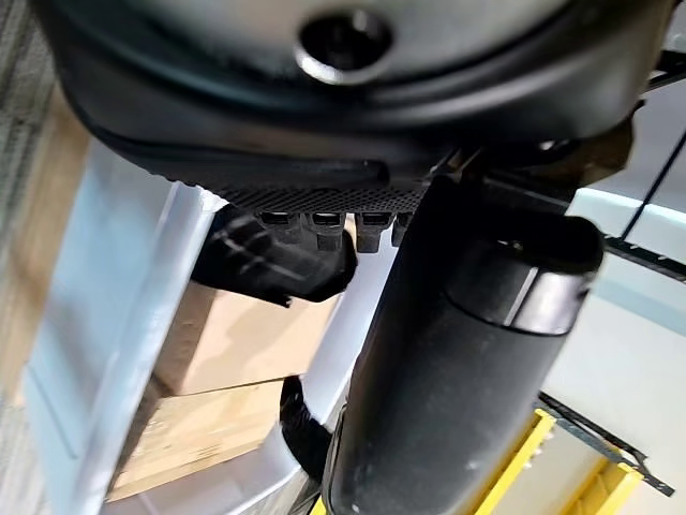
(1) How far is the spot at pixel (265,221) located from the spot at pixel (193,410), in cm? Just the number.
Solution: 40.6
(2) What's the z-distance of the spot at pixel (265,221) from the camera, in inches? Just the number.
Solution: 5.1
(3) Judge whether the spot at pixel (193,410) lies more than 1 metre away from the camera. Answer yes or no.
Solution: No.
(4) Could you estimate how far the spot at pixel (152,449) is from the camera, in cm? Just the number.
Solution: 41.6
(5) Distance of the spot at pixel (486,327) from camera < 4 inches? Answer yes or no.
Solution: Yes.
